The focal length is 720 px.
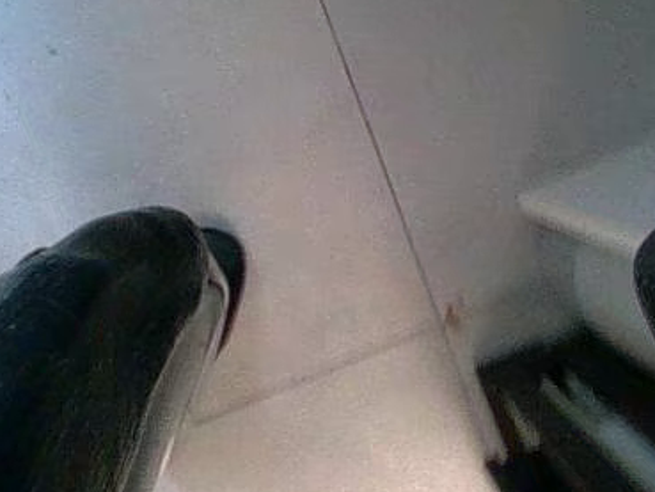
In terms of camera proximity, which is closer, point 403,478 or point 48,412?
point 48,412

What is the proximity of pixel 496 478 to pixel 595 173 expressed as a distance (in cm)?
27.9

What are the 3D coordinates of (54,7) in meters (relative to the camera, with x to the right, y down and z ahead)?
(-0.220, -0.192, 0.572)

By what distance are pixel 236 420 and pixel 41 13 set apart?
37.8 cm

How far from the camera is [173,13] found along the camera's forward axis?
1.893ft

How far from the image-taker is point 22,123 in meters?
0.589

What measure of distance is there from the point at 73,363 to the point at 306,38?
0.549 m

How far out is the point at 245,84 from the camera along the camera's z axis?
59.1 centimetres

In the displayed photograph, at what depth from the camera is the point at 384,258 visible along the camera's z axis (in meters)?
0.627

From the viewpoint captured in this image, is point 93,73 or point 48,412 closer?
point 48,412

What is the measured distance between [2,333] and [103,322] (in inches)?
0.41

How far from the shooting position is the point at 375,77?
596 mm

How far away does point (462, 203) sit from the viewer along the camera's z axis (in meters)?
0.621

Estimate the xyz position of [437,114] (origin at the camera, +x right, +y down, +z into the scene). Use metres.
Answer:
(0.094, -0.112, 0.605)

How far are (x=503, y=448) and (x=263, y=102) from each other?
375mm

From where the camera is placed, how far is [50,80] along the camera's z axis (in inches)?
22.96

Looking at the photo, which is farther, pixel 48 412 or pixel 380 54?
pixel 380 54

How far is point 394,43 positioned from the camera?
59.1 centimetres

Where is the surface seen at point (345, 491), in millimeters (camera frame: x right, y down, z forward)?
(17, 217, 669)

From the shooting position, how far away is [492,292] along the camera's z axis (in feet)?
2.095

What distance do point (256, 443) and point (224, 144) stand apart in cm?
26.2
